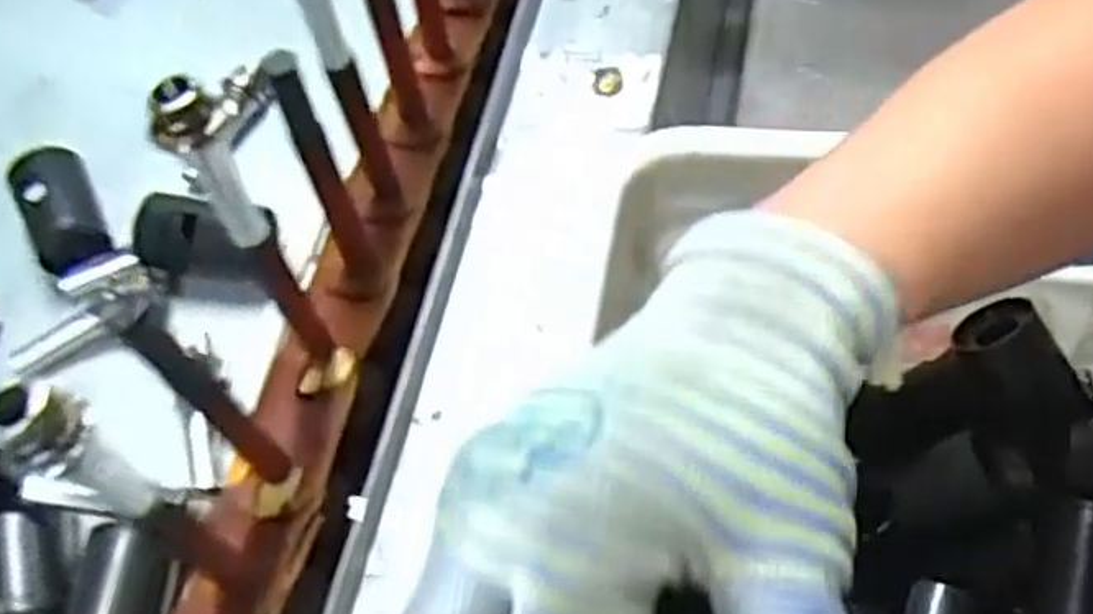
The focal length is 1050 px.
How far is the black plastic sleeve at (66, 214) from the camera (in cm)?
57.9
